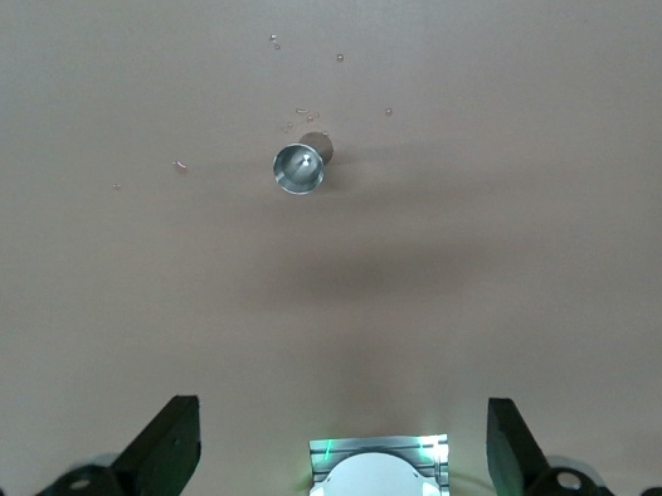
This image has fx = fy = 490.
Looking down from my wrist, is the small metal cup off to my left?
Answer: Yes.
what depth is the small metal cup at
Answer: 0.467 m.
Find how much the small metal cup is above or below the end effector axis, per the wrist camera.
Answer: Up: 0.091 m.
